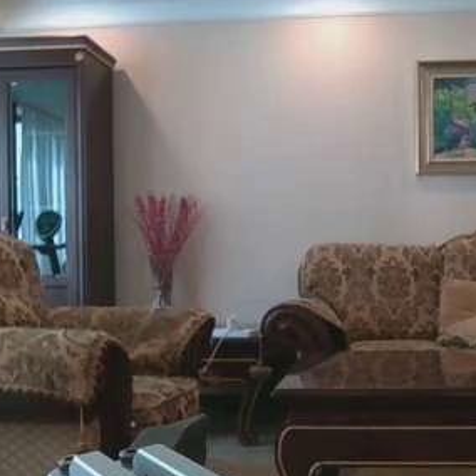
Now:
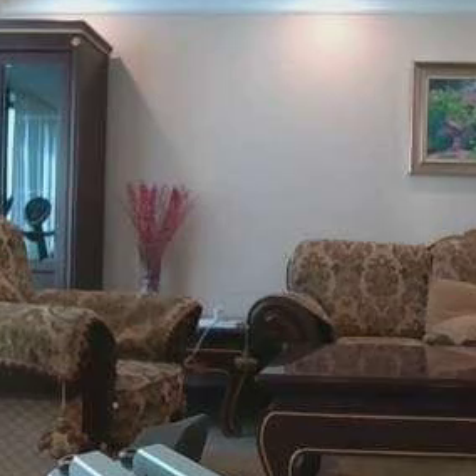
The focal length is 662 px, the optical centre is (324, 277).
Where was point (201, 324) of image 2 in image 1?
[215, 334]
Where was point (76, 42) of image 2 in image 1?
[79, 57]
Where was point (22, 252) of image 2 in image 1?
[34, 271]
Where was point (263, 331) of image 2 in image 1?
[277, 339]
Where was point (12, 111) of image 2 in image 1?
[19, 127]
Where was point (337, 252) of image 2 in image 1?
[348, 256]
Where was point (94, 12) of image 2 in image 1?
[96, 26]
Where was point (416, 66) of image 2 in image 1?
[420, 65]
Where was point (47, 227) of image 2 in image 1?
[59, 239]
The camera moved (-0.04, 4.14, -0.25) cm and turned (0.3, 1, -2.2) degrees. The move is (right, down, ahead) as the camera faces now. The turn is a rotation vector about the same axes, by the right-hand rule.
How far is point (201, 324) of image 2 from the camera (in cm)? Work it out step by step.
In image 1: (215, 334)
Lens distortion: small
With the camera's turn undone = (215, 334) rotated by (-0.3, -1, 2.2) degrees = (201, 333)
Disparity in y = 333 - 324 = 9 px, too small to triangulate
Depth by eye ≈ 307.8 cm
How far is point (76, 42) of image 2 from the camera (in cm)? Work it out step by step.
In image 1: (79, 57)
Lens distortion: small
With the camera's turn undone = (79, 57) rotated by (-0.3, -1, 2.2) degrees = (75, 50)
Disparity in y = 50 - 42 = 8 px, too small to triangulate
Depth by eye ≈ 349.8 cm
